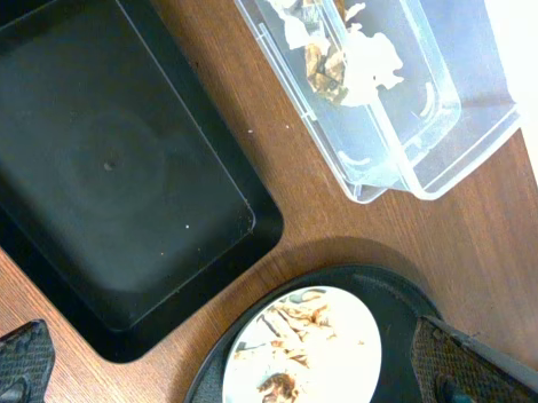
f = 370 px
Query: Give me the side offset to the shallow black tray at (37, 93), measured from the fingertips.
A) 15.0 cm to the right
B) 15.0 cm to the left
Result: B) 15.0 cm to the left
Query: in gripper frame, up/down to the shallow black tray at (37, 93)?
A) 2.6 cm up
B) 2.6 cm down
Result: A) 2.6 cm up
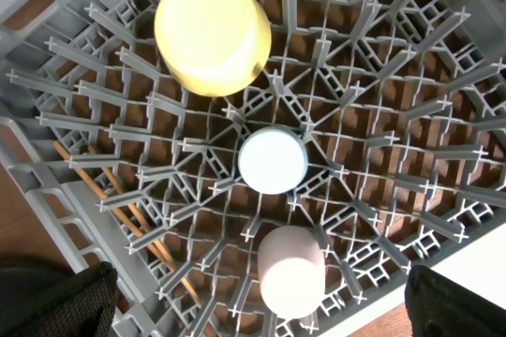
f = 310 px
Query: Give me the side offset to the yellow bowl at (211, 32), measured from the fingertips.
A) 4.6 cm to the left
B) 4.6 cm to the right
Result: A) 4.6 cm to the left
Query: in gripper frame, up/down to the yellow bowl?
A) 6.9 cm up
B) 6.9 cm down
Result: A) 6.9 cm up
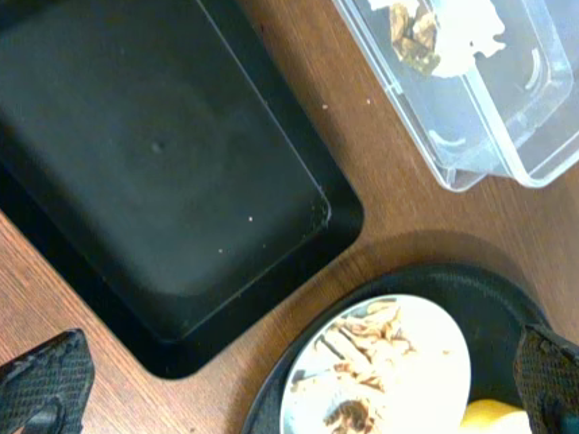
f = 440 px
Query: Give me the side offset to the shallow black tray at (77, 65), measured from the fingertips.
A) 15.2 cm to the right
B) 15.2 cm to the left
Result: B) 15.2 cm to the left
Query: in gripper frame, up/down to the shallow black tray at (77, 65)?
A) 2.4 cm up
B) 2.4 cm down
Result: A) 2.4 cm up
